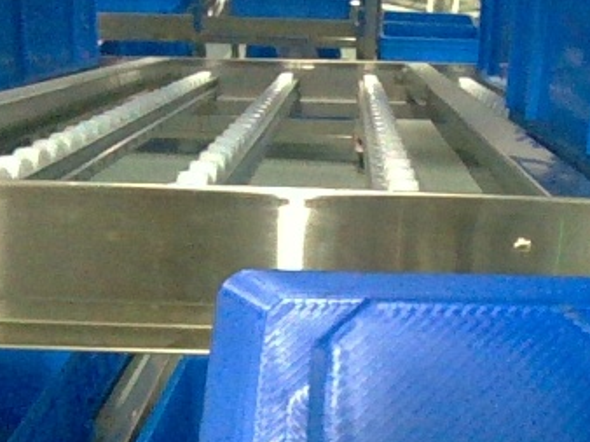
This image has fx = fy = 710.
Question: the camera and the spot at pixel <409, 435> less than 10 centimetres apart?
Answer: Yes

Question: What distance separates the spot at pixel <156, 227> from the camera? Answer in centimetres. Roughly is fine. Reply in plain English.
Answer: Seen from the camera, the spot at pixel <156, 227> lies at a depth of 39 centimetres.

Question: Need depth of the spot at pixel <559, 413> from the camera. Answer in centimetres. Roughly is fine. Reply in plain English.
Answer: From the lens, the spot at pixel <559, 413> is about 6 centimetres away.

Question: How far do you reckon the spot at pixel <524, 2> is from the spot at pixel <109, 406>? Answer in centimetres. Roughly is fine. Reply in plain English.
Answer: The 3D distance between the spot at pixel <524, 2> and the spot at pixel <109, 406> comes to 89 centimetres.

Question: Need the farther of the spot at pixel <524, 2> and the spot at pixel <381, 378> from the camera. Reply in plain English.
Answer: Of the two, the spot at pixel <524, 2> and the spot at pixel <381, 378>, the farther is the spot at pixel <524, 2>.

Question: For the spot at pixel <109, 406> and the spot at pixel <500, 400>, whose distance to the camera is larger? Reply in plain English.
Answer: Of the spot at pixel <109, 406> and the spot at pixel <500, 400>, the more distant from the viewpoint is the spot at pixel <109, 406>.

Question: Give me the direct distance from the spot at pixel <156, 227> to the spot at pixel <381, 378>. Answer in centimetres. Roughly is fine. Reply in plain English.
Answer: The real-world distance between the spot at pixel <156, 227> and the spot at pixel <381, 378> is approximately 33 centimetres.

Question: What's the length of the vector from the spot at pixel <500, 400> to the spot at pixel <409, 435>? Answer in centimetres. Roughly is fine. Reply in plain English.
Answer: The spot at pixel <500, 400> and the spot at pixel <409, 435> are 1 centimetre apart.

